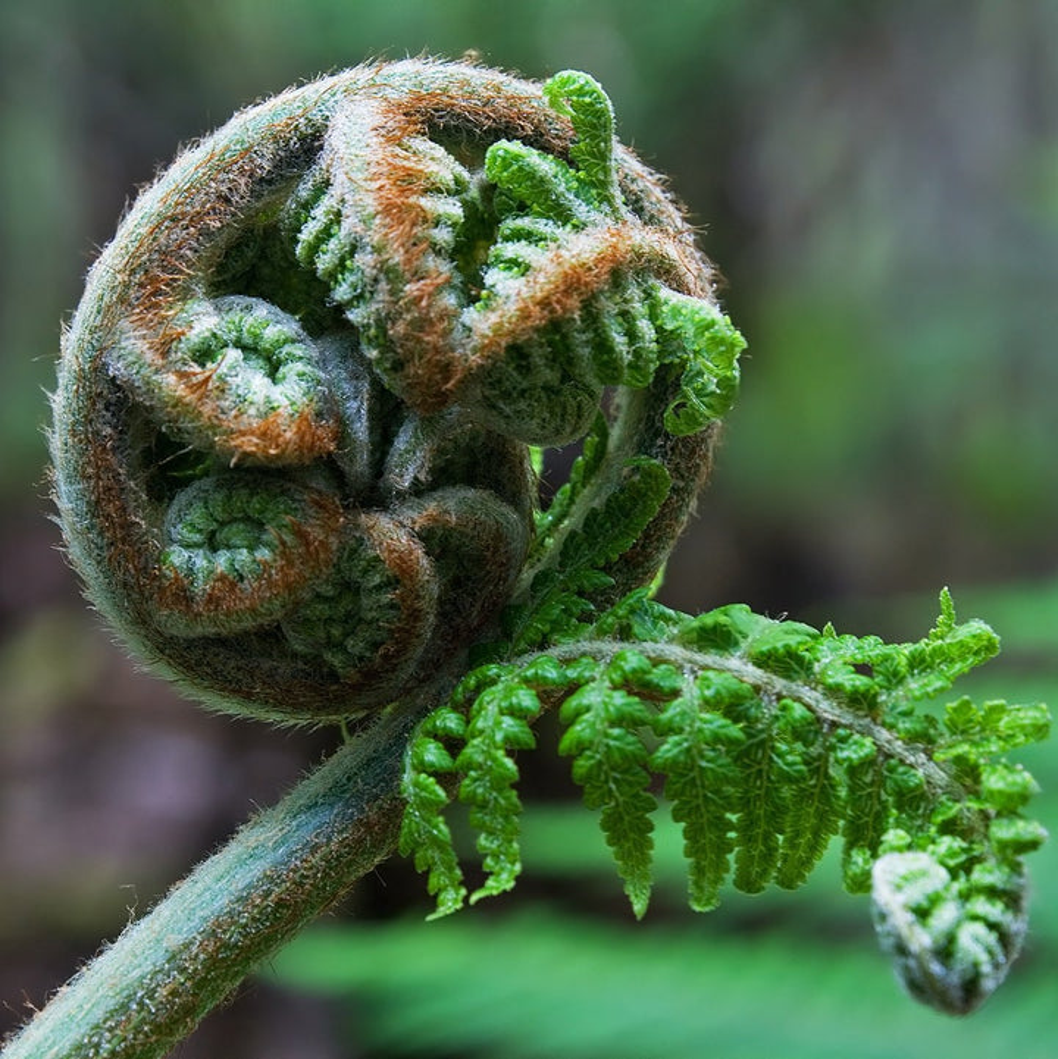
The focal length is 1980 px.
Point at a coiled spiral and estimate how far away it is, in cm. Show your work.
Position in the image: (369, 378)
Edges: (110, 619), (622, 149)
Size in pixels = sqrt((622 - 110)^2 + (619 - 149)^2) = 695 px
Actual size: about 6.0 cm
Distance from the camera = focal length * actual size / size in pixels = 1980 * 6.0 / 695 = 17.1 cm
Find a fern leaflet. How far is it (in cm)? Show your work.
Position in the image: (767, 770)
Edges: (450, 704), (1045, 836)
Size in pixels = sqrt((1045 - 450)^2 + (836 - 704)^2) = 609 px
Actual size: about 5.0 cm
Distance from the camera = focal length * actual size / size in pixels = 1980 * 5.0 / 609 = 16.3 cm
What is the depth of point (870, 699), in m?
0.162
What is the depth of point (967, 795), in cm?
15.6
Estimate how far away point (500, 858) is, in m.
0.159
